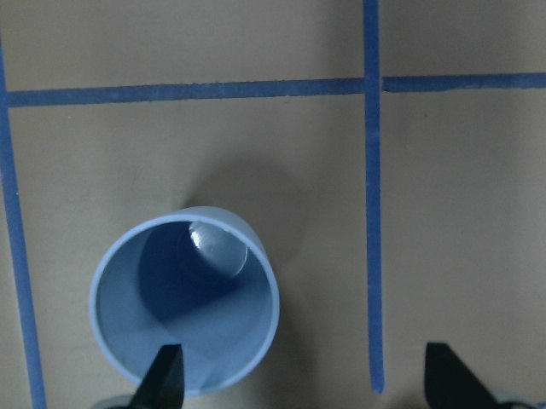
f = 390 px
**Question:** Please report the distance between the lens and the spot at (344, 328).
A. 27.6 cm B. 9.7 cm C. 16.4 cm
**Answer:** A. 27.6 cm

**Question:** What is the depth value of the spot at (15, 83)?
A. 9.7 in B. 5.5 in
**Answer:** A. 9.7 in

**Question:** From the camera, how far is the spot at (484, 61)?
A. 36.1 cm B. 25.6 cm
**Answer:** B. 25.6 cm

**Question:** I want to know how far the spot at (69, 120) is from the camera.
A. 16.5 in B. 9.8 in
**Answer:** B. 9.8 in

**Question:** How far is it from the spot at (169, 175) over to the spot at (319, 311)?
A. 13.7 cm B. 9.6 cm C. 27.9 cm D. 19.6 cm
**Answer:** A. 13.7 cm

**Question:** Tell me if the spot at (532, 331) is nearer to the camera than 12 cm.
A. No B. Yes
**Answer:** A. No

